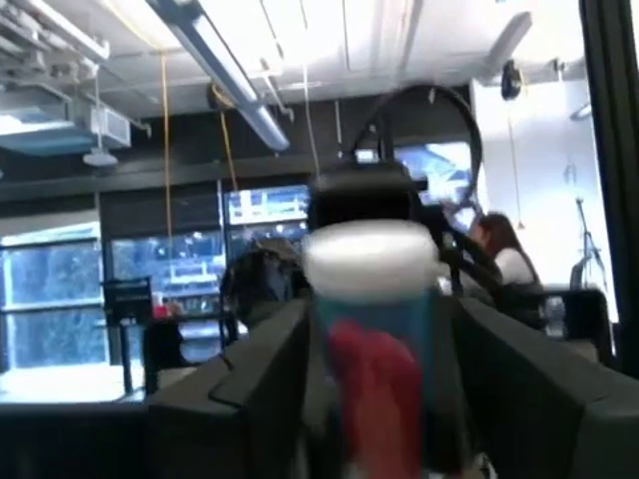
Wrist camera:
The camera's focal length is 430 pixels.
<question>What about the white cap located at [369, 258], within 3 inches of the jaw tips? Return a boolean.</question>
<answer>true</answer>
